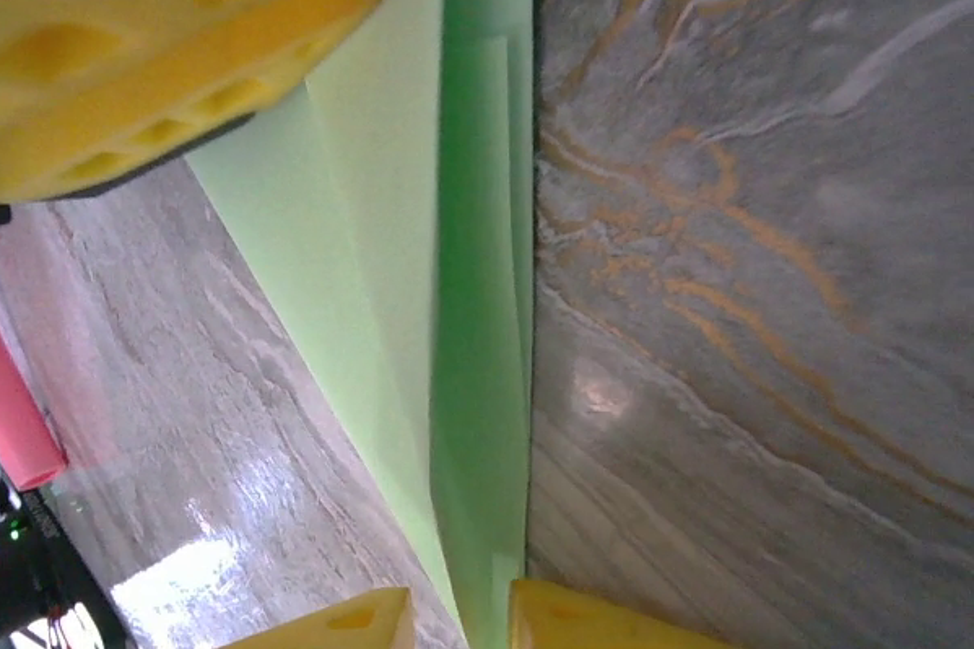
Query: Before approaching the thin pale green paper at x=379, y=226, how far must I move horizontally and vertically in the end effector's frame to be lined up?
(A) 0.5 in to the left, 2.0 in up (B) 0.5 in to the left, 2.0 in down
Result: A
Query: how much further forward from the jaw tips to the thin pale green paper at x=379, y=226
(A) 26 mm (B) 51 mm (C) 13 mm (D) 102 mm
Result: A
